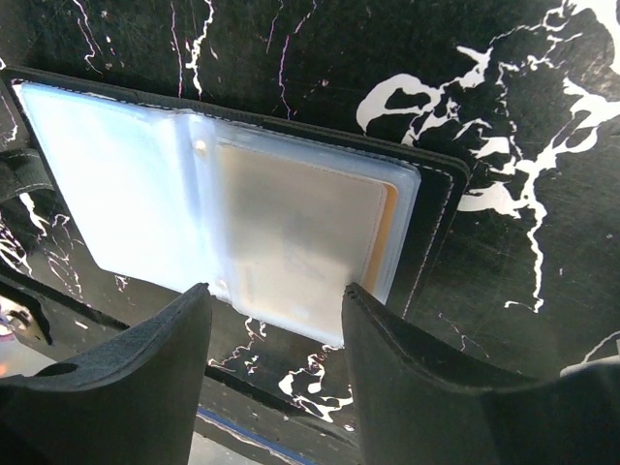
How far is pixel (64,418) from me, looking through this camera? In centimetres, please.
Approximately 4.8 cm.
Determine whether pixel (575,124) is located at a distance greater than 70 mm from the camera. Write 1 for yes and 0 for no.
1
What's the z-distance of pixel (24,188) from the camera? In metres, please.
Approximately 0.179 m.
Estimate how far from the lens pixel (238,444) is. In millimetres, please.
Approximately 349 mm.
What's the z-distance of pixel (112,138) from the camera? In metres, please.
Approximately 0.140 m.
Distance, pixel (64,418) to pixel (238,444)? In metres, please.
Approximately 0.341 m.
